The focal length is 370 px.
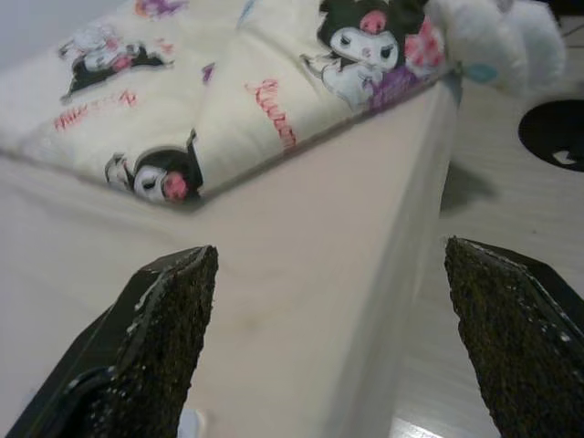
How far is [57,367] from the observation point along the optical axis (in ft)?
0.203

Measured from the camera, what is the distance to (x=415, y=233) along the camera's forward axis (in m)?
0.527

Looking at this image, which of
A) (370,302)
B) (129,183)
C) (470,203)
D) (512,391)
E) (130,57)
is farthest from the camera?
(470,203)

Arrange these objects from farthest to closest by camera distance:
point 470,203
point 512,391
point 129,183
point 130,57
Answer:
point 470,203, point 130,57, point 129,183, point 512,391

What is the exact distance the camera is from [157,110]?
0.620 metres

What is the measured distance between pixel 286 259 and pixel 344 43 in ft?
1.135

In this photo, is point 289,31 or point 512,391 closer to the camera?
point 512,391

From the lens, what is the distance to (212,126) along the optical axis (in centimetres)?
49.8

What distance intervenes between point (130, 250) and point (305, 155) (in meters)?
0.276

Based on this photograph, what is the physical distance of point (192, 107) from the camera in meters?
0.608

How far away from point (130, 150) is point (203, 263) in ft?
1.705

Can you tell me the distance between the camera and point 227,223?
0.500 m

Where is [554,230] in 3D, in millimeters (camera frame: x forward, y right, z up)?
(879, 611, -29)

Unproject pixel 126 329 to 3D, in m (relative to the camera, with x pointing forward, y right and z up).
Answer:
(0.065, -0.030, -0.019)

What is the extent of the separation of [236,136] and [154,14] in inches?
23.76

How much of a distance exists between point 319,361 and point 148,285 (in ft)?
1.112

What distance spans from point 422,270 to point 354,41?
36.7cm

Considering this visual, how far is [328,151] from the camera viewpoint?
0.552 metres

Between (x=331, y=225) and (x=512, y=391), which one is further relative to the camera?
(x=331, y=225)

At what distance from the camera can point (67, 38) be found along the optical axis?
0.823 meters

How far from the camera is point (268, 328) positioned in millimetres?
410

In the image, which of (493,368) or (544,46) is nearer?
(493,368)

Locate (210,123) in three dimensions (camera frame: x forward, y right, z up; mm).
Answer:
(500, -115, 127)
